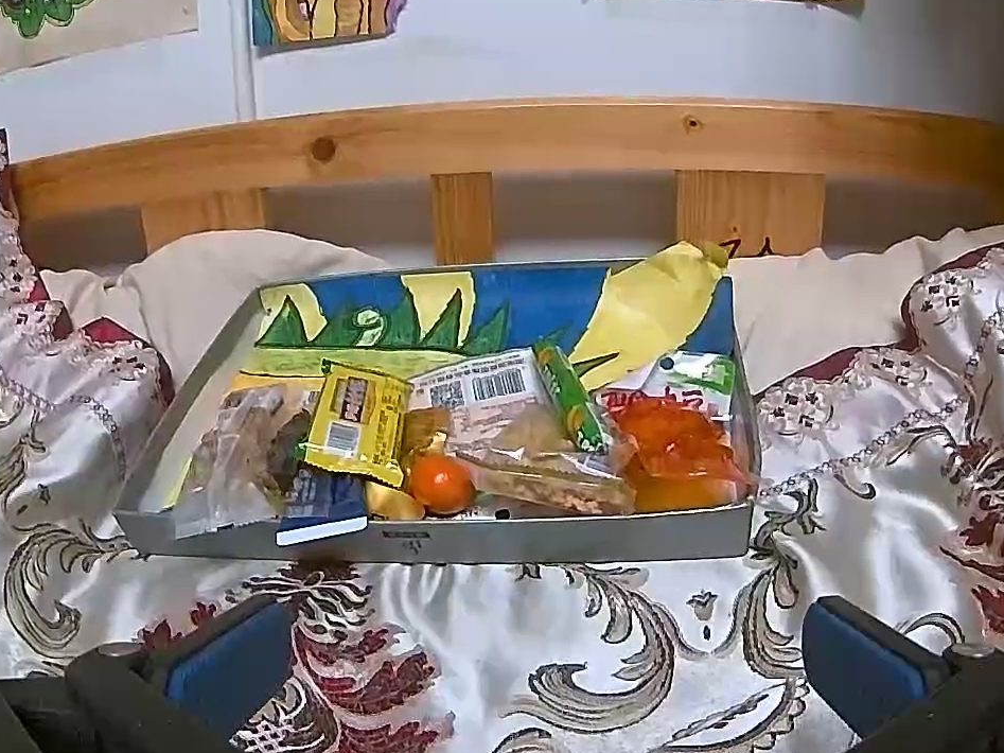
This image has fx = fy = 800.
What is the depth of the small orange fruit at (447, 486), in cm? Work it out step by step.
True span ≈ 3.6 cm
Edges: (406, 478), (474, 492)
Span in the image = √((474 − 406)² + (492 − 478)²) = 69 px
Depth = focal length × true span ÷ span in the image = 800 × 3.6 ÷ 69 = 41.7 cm
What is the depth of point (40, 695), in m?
0.076
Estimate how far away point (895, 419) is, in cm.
42.8
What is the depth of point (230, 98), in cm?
63.4
